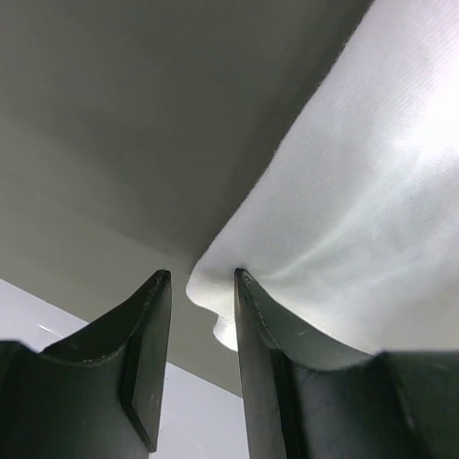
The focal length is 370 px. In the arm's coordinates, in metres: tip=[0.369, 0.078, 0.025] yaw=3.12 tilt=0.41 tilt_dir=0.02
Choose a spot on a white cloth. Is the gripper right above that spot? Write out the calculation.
White cloth: pixel (367, 229)
Where the gripper would land: (202, 275)
Gap right in the picture ≈ 0.049 m
Gap up in the picture ≈ 0.046 m
Picture right, in the arm's axes = (cos(yaw), sin(yaw)) = (cos(3.12), sin(3.12)) = (-1.000, 0.022)
Picture up, in the arm's axes = (-sin(yaw), cos(yaw)) = (-0.022, -1.000)
Move = gap right · picture right + gap up · picture up = 0.049 · (-1.000, 0.022) + 0.046 · (-0.022, -1.000) = (-0.050, -0.045) m
Target = tip + move = (0.369, 0.078) + (-0.050, -0.045) = (0.319, 0.033) m
Distance to move = √((-0.050)² + (-0.045)²) = 0.067 m
Lined up (within 0.02 m)? 0.067 ≥ 0.02, so no
